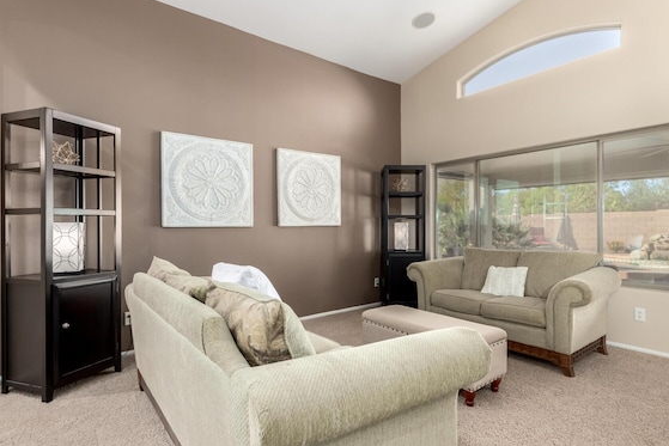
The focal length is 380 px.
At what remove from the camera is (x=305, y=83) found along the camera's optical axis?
4603 millimetres

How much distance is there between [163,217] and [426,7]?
11.3ft

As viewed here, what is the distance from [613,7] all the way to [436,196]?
9.11ft

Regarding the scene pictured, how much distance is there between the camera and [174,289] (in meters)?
1.75

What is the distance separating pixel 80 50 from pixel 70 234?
155cm

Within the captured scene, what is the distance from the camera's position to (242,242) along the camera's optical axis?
13.3 ft

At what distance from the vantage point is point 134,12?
3.43 m

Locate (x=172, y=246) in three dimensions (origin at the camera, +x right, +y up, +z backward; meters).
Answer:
(-1.53, -0.23, -3.62)

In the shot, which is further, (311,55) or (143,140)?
(311,55)

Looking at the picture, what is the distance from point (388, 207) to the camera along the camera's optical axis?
16.9 ft

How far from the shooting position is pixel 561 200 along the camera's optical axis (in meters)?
4.02

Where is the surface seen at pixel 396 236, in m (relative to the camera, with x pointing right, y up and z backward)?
(0.87, -0.18, -5.19)

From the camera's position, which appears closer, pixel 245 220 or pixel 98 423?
pixel 98 423

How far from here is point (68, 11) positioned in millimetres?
3109

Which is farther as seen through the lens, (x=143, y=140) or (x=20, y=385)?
(x=143, y=140)

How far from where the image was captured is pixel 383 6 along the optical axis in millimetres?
3891

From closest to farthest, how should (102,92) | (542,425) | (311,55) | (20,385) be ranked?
(542,425)
(20,385)
(102,92)
(311,55)

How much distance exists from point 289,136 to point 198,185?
4.11ft

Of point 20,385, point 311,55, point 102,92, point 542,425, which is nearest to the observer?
point 542,425

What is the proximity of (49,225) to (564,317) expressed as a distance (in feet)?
12.0

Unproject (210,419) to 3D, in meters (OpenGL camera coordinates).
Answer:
(-0.44, -0.69, -1.34)

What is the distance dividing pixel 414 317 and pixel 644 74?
10.0 ft

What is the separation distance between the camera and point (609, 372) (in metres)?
2.85
